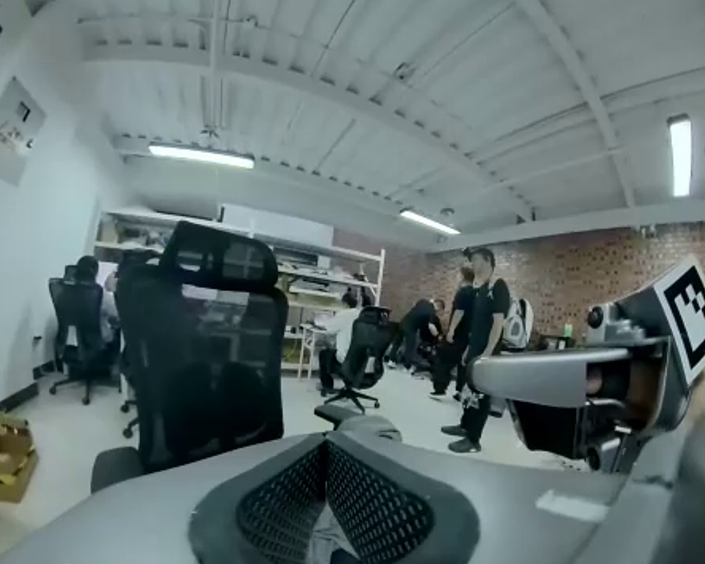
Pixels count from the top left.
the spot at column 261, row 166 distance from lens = 290.1 cm
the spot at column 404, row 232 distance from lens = 449.3 cm
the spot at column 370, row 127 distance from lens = 225.2 cm
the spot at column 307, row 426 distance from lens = 172.0 cm
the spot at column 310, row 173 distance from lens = 321.4 cm
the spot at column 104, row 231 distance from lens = 186.9 cm
